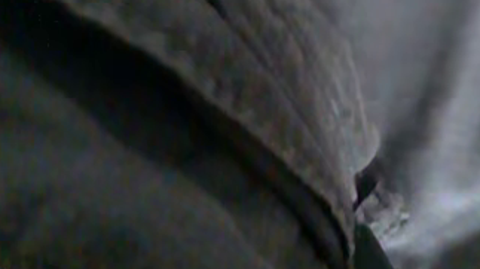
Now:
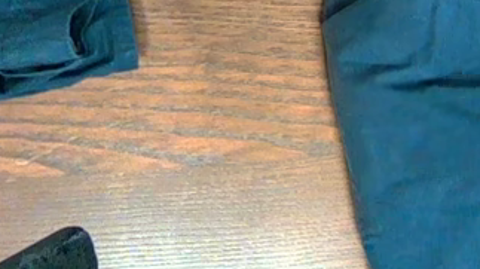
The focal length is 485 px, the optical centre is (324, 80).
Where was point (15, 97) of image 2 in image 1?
out of view
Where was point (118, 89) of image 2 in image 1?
out of view
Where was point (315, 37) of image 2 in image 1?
out of view
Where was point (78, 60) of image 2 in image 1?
out of view
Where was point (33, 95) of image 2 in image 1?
out of view
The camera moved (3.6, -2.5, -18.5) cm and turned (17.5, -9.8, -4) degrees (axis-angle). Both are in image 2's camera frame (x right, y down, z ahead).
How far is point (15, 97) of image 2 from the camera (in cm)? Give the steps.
Match in image 1: out of view, so can't triangulate
Estimated depth ≈ 30.2 cm
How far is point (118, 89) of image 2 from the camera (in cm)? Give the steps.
Match in image 1: out of view, so can't triangulate
Estimated depth ≈ 32.4 cm
